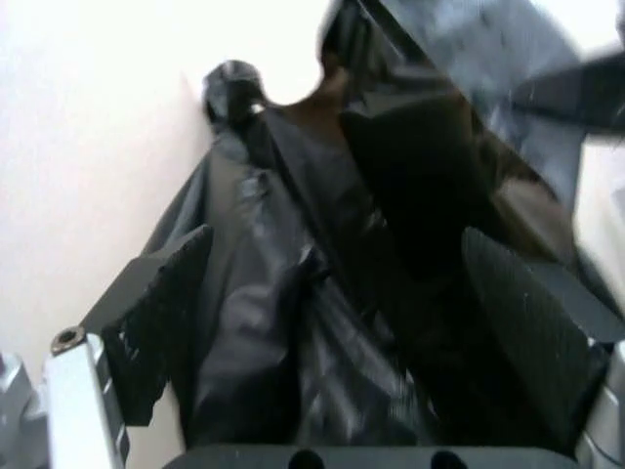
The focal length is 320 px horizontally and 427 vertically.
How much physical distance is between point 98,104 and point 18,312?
5.13 inches

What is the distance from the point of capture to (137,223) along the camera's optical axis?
10.01 inches

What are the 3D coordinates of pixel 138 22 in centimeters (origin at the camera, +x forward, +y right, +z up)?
(28.9, -15.8, 14.6)

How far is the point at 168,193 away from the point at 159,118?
2.10 inches

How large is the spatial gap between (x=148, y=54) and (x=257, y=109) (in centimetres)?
10.5

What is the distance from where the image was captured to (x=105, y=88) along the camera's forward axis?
0.865 ft

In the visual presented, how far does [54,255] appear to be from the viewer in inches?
8.81

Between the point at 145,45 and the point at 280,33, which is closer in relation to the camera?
the point at 145,45

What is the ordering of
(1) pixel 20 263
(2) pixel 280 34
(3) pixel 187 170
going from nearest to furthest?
(1) pixel 20 263 → (3) pixel 187 170 → (2) pixel 280 34

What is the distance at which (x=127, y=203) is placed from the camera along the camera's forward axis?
0.254m

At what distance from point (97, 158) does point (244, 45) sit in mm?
172

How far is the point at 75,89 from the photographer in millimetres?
253

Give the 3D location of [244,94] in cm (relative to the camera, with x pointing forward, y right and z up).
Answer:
(29.4, -6.1, 9.8)

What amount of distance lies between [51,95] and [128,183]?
0.239 ft

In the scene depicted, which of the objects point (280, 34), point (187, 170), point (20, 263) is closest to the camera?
point (20, 263)

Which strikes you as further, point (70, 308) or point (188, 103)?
point (188, 103)

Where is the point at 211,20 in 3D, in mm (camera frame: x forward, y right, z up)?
(328, -103, 167)

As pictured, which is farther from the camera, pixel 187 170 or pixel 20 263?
pixel 187 170

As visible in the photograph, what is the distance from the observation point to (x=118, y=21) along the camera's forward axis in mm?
280

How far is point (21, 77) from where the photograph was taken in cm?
23.7

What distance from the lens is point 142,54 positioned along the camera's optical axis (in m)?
0.285

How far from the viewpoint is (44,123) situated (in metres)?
0.237

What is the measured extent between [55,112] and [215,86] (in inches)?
4.89
